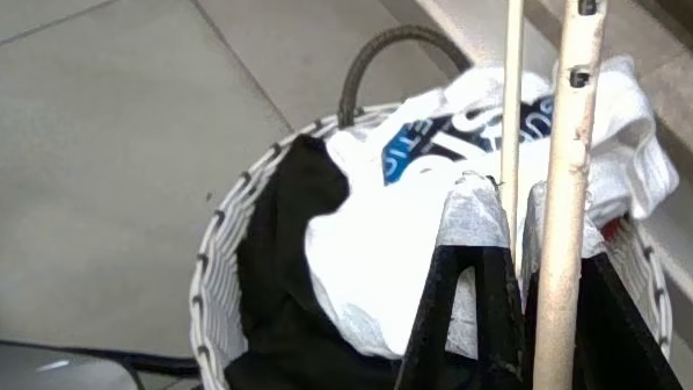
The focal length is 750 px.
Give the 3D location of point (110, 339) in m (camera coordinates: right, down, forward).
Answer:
(-0.275, 0.172, 0.932)

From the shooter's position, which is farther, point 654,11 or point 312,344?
point 654,11

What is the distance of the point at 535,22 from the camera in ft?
2.761

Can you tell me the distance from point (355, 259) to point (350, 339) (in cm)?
7.0

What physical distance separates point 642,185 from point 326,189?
0.828 ft

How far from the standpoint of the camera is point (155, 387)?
0.874m

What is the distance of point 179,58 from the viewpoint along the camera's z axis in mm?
1162

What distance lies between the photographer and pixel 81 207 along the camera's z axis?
1030mm

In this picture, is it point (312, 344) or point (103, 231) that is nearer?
point (312, 344)

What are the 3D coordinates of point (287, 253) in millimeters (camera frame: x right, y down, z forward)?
(-45, 47, 615)

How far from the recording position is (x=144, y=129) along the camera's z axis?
1.095m

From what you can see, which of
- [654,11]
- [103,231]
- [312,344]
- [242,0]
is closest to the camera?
[312,344]

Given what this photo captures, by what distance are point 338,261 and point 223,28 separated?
0.741 meters

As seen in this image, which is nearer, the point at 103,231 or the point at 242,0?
the point at 103,231

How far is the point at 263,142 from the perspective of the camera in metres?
1.076

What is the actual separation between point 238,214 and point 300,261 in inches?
2.97

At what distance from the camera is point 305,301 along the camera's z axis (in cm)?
59.3

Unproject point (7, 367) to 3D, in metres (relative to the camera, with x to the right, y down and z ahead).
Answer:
(-0.272, 0.141, 0.648)

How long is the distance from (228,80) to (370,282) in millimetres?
679

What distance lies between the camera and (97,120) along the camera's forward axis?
3.625 ft

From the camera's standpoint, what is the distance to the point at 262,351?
623 mm

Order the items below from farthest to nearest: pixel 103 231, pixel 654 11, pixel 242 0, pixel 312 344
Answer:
pixel 242 0, pixel 103 231, pixel 654 11, pixel 312 344

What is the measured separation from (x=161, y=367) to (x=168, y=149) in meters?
0.324
